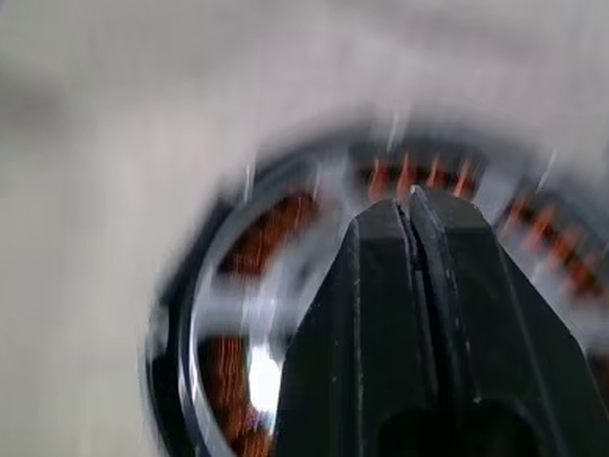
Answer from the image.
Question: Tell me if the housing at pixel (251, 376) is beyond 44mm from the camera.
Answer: yes

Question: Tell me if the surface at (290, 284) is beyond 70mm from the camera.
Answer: yes

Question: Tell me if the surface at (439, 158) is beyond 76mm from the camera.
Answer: yes

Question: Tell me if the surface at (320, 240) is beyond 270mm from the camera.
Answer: no

